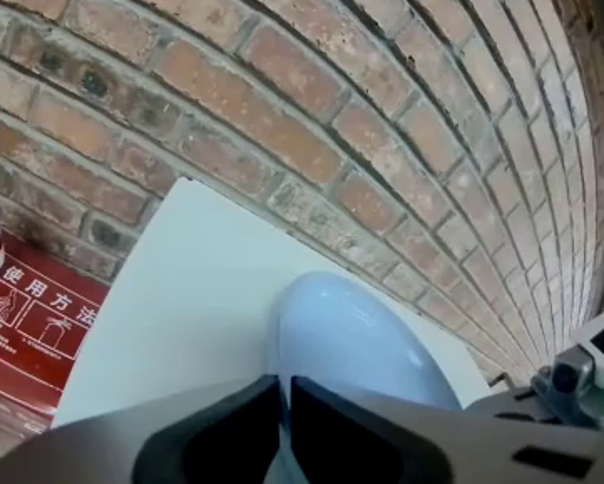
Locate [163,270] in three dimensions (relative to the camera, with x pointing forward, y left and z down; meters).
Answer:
(0.154, 0.093, 0.018)

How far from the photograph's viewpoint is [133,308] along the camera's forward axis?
4.69 inches

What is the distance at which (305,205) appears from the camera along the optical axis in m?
0.32

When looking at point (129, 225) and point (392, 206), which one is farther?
point (392, 206)

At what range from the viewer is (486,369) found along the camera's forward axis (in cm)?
88.6

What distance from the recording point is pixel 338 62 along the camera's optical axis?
237 millimetres

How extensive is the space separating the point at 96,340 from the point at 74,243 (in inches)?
11.63

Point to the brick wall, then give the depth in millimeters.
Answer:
(253, 54), 218 millimeters

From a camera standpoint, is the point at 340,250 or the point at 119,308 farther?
the point at 340,250

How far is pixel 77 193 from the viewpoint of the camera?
24.7 centimetres

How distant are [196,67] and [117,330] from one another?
9.65 inches

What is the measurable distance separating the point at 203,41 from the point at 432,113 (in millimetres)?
270

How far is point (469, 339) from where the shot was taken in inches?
25.78

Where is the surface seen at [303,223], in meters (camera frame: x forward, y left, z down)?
(0.336, -0.002, -0.025)

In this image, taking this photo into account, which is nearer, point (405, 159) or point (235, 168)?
point (235, 168)

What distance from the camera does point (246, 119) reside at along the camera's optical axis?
253 mm

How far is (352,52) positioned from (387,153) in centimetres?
12.4

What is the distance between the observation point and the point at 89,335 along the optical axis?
0.09 meters
